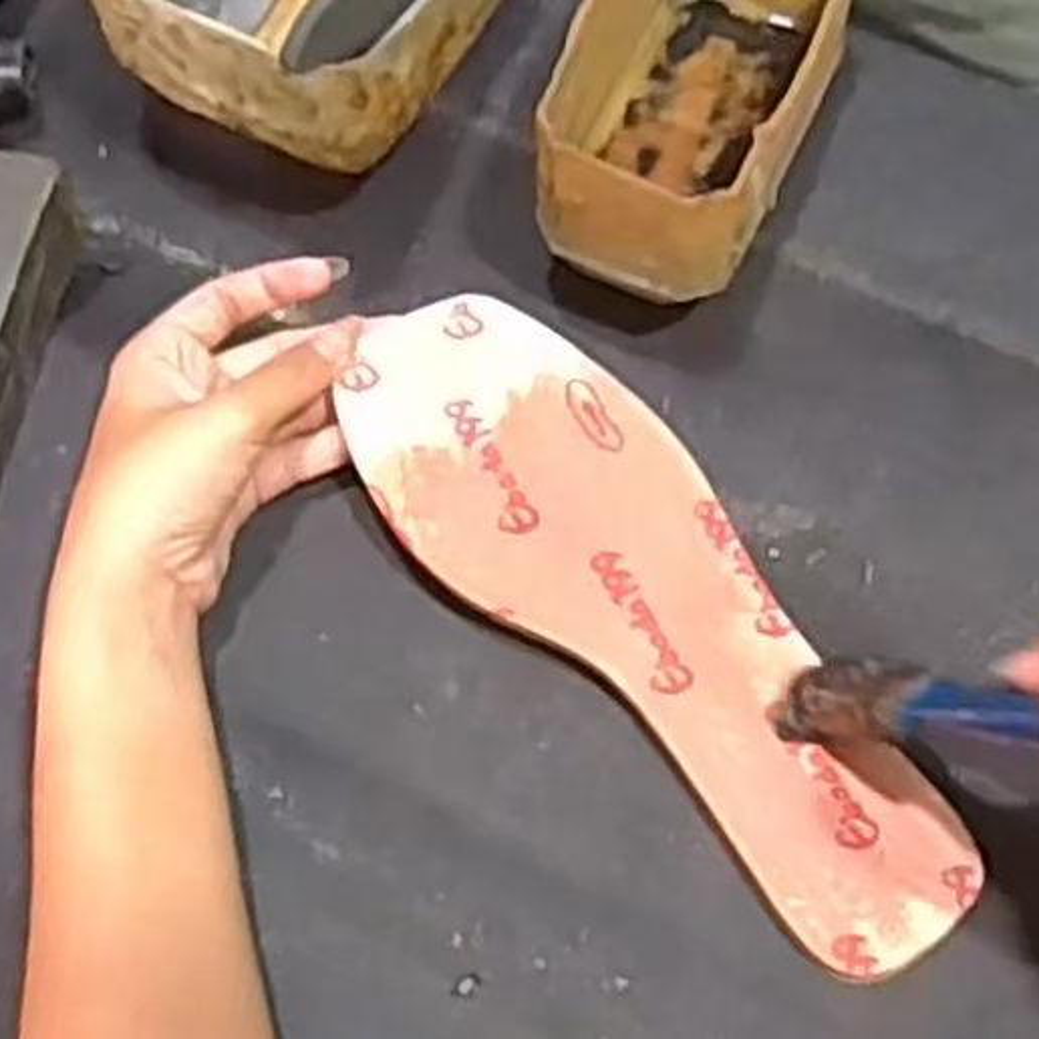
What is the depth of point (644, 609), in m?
0.433
